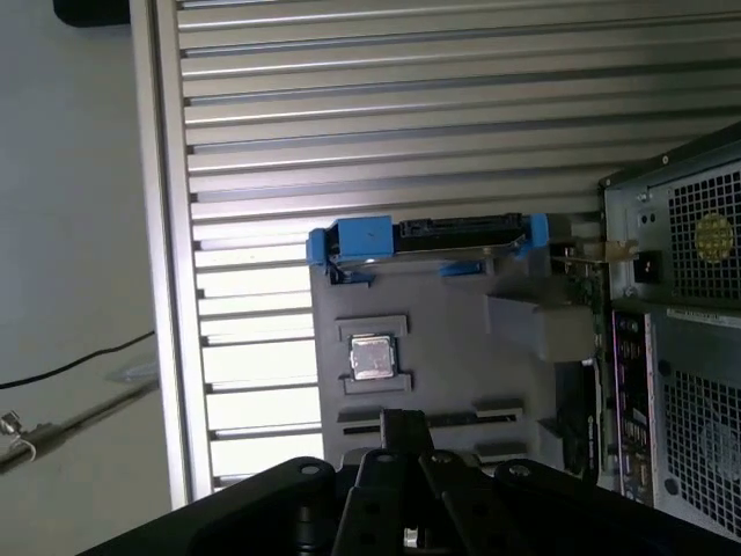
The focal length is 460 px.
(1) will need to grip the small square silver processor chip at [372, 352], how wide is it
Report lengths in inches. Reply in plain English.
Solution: In reality, the small square silver processor chip at [372, 352] is 1.4 inches wide.
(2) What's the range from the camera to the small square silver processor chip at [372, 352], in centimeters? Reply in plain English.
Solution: The small square silver processor chip at [372, 352] has a depth from the camera of 36.1 centimeters.
